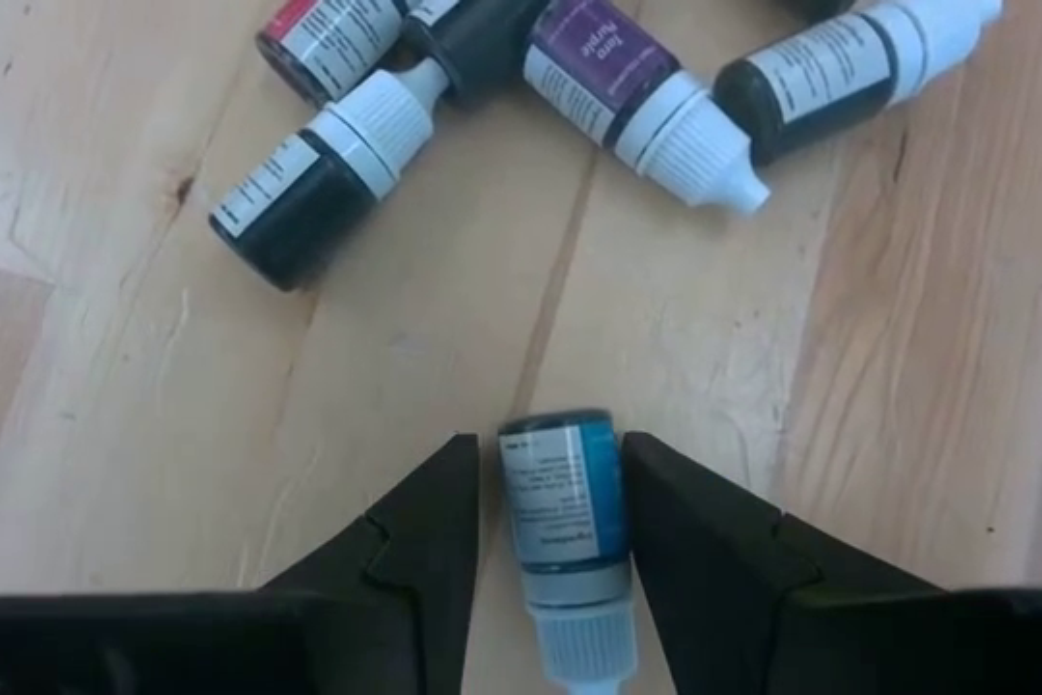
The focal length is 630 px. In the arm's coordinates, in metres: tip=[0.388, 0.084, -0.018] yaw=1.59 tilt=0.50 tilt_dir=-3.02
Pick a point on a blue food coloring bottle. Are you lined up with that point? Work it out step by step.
Blue food coloring bottle: pixel (560, 506)
Going straight down, the gripper lands at: (552, 457)
Error right in the image ≈ 0.001 m
Error up in the image ≈ -0.007 m
Image right, in the arm's axes = (cos(yaw), sin(yaw)) = (cos(1.59), sin(1.59)) = (-0.019, 1.000)
Image up, in the arm's axes = (-sin(yaw), cos(yaw)) = (-1.000, -0.019)
Move = error right × image right + error up × image up = 0.001 × (-0.019, 1.000) + (-0.007) × (-1.000, -0.019) = (0.007, 0.001) m
New position = tip + move = (0.388, 0.084) + (0.007, 0.001) = (0.395, 0.085) m
Distance to move = √(0.007² + 0.001²) = 0.007 m
Lined up (within 0.02 m)? 0.007 < 0.02, so yes
